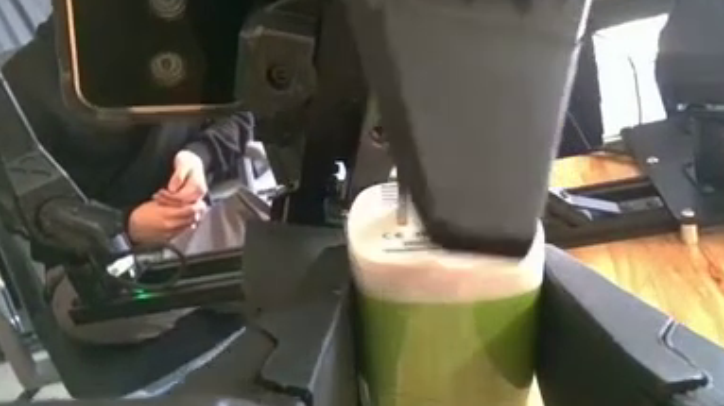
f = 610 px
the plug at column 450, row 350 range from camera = 9.0 centimetres
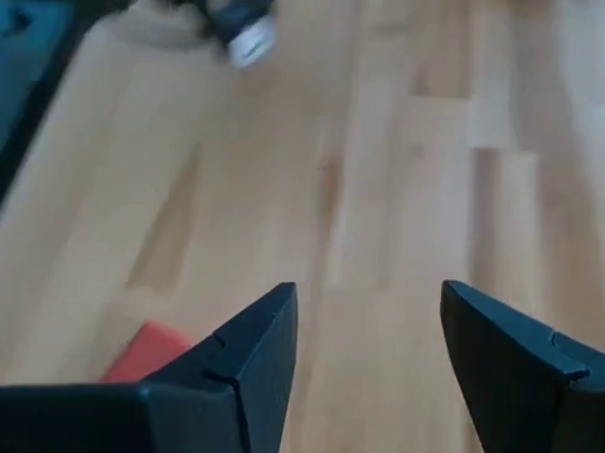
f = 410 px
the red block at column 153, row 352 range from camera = 22.2 centimetres
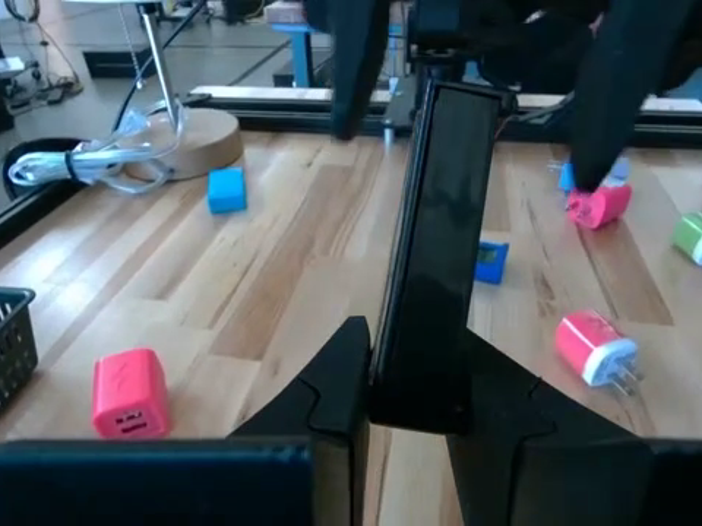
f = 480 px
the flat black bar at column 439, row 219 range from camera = 8.3 centimetres
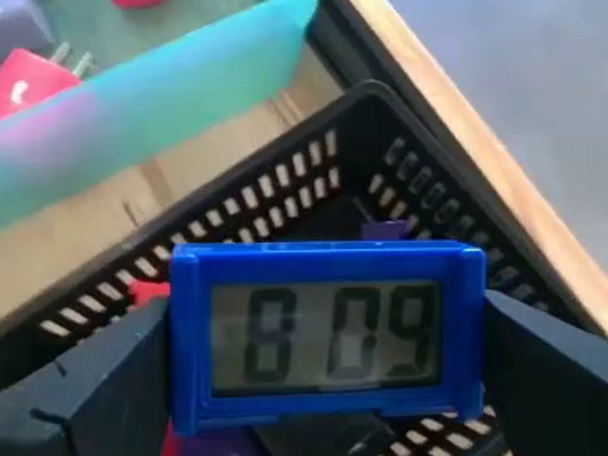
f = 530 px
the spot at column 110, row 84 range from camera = 16.7 centimetres
